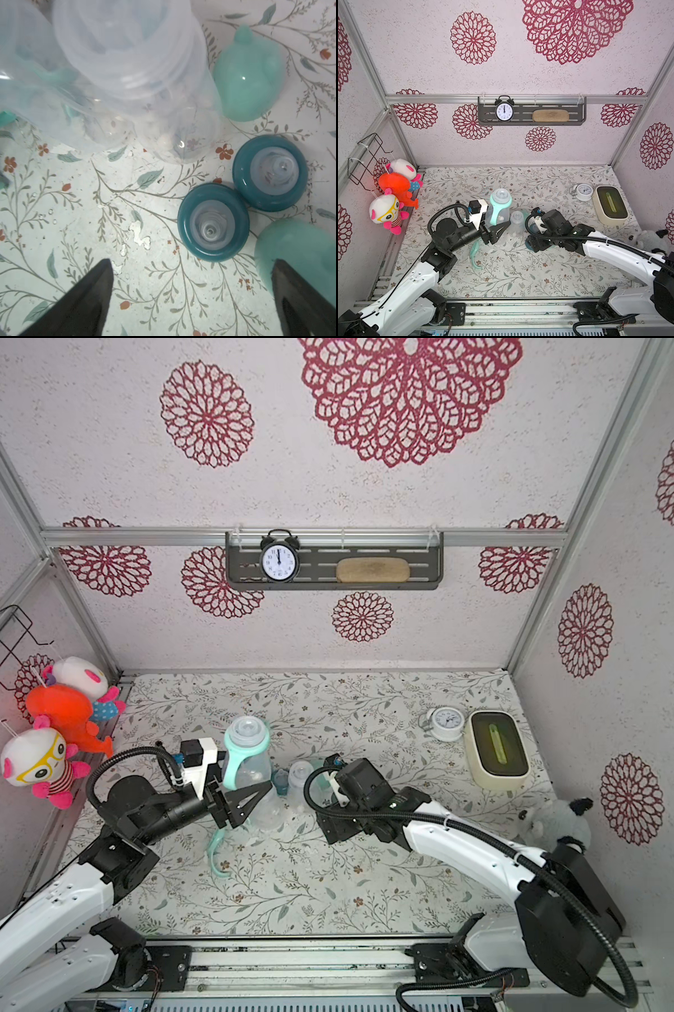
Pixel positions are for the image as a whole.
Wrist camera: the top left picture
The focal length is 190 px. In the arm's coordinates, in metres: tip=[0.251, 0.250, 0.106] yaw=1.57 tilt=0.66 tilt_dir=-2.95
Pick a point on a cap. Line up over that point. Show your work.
Cap: pixel (304, 262)
Spot straight below the gripper: (204, 244)
Gap right in the image ≈ 0.072 m
Gap up in the image ≈ -0.006 m
Image right, in the arm's axes = (cos(yaw), sin(yaw)) = (cos(1.57), sin(1.57)) = (0.001, 1.000)
Image up, in the arm's axes = (-sin(yaw), cos(yaw)) = (-1.000, 0.001)
Move = gap right × image right + gap up × image up = 0.072 × (0.001, 1.000) + (-0.006) × (-1.000, 0.001) = (0.006, 0.072) m
Target = tip + move = (0.251, 0.250) + (0.006, 0.072) = (0.257, 0.322) m
Distance to move = √(0.006² + 0.072²) = 0.072 m
Lined up before the move (within 0.02 m)? 0.072 ≥ 0.02, so no
